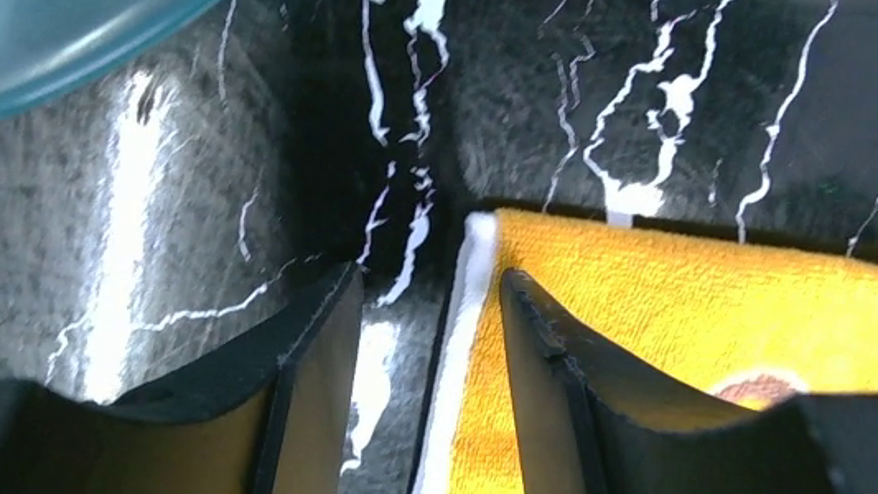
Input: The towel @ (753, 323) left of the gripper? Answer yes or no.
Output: No
